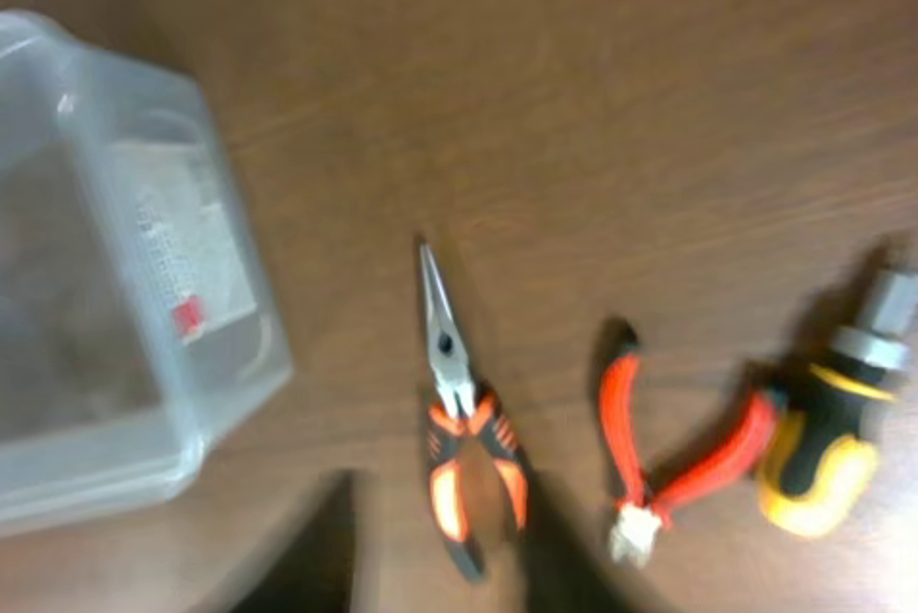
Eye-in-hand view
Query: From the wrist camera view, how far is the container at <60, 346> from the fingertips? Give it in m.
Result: 0.354 m.
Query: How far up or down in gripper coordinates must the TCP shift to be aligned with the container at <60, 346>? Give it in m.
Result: Down: 0.123 m.
